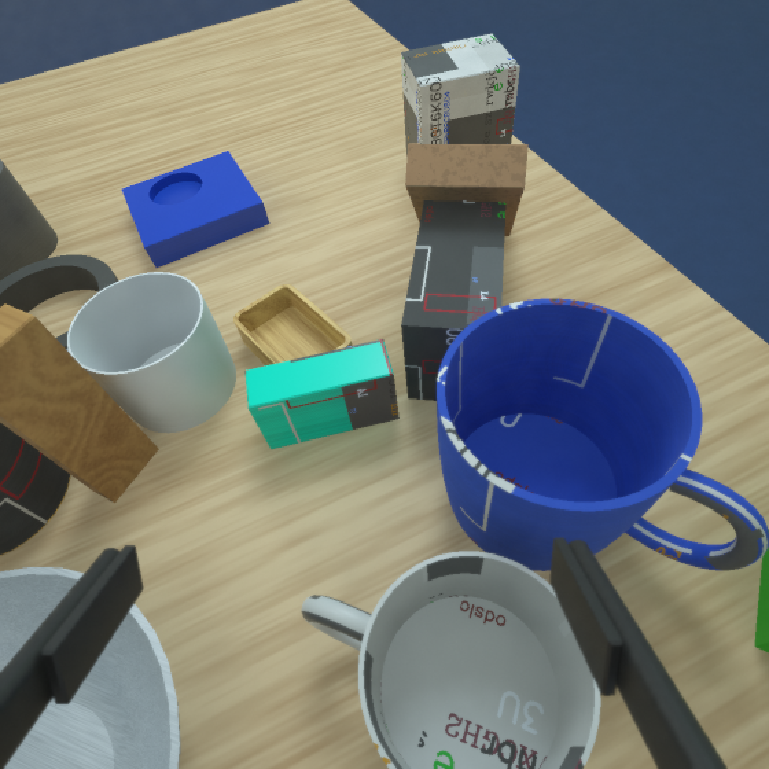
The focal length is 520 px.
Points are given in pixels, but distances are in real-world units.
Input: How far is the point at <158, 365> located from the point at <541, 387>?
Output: around 197 millimeters
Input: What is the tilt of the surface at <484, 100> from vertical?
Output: around 0°
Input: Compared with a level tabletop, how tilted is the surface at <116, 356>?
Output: around 88°
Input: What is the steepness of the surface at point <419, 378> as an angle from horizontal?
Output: around 90°
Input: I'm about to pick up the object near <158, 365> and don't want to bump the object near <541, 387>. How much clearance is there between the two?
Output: around 135 millimeters
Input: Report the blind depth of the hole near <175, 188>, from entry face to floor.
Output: around 8 millimeters
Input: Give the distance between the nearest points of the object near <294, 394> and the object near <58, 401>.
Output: around 65 millimeters
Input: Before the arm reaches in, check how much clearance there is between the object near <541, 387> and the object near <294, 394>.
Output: around 34 millimeters
